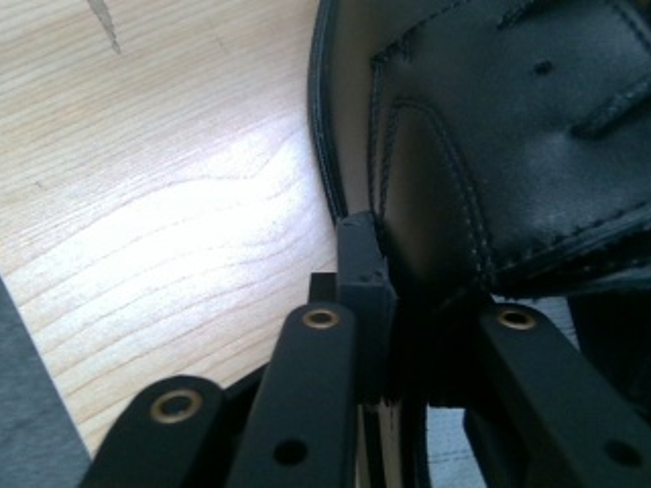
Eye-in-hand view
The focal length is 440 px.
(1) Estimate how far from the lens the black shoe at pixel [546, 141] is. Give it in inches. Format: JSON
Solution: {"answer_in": 2.8}
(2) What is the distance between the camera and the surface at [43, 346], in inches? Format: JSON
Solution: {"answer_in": 6.0}
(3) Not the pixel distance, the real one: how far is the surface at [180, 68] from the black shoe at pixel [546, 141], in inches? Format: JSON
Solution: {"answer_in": 5.5}
